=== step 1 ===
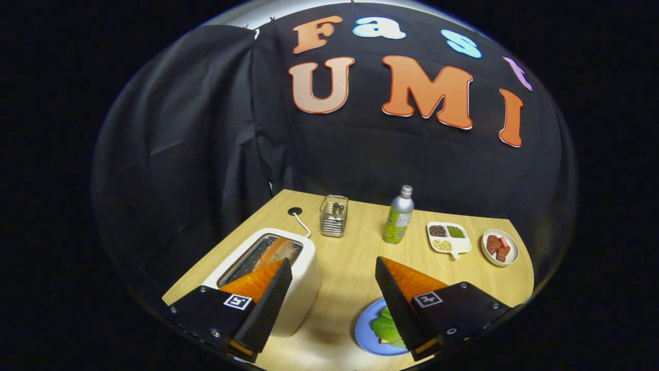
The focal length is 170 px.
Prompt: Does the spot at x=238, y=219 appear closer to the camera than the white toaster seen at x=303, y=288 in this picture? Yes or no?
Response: no

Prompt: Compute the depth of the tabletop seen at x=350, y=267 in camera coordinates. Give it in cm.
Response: 39

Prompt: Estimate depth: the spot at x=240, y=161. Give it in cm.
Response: 79

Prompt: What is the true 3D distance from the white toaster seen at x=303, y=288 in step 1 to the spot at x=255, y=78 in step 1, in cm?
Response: 105

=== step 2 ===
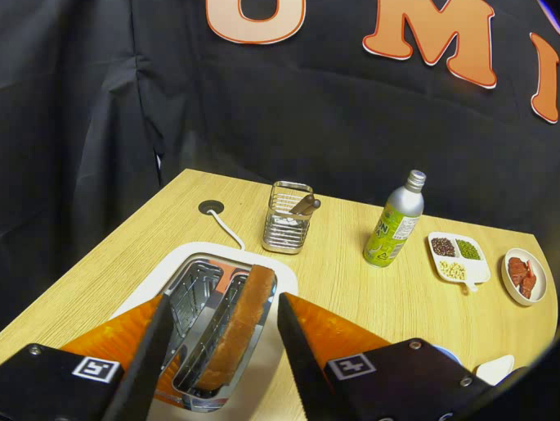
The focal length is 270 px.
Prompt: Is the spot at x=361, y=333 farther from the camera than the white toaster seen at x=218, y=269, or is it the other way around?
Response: white toaster seen at x=218, y=269

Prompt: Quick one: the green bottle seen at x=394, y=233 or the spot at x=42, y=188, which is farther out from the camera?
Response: spot at x=42, y=188

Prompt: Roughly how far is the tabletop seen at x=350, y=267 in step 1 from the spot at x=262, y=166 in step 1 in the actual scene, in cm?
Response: 82

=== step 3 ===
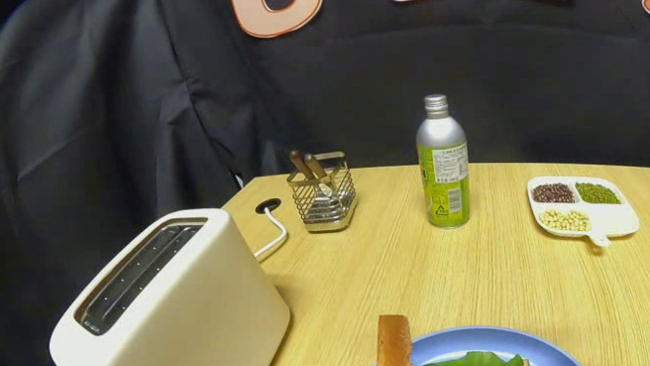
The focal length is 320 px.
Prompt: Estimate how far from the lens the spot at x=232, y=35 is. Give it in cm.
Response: 85

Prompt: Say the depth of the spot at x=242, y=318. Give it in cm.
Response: 26

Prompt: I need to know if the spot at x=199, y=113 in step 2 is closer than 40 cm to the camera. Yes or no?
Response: no

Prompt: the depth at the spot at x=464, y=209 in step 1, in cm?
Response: 62

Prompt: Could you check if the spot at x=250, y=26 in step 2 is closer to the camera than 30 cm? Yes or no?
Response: no

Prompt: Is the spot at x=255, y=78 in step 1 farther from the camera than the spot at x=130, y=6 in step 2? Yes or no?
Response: yes

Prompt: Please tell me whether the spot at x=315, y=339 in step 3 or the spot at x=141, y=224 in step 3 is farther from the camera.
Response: spot at x=141, y=224 in step 3

